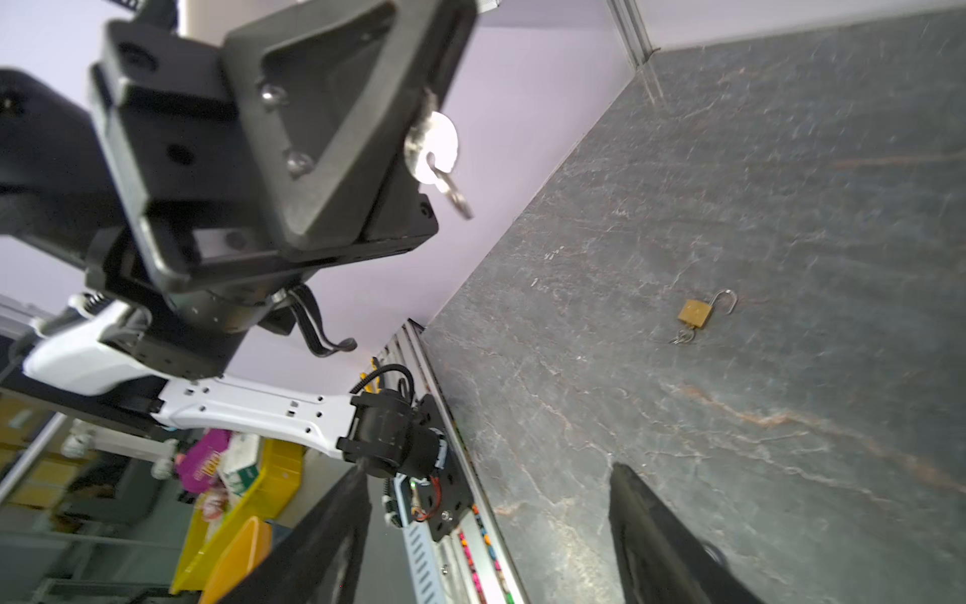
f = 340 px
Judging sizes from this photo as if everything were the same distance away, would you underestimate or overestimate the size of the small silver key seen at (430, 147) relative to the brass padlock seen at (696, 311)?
Overestimate

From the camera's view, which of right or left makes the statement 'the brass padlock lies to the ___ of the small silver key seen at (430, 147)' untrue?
Left

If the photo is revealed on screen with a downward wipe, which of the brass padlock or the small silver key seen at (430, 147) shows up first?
The small silver key

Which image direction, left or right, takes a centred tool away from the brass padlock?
Left

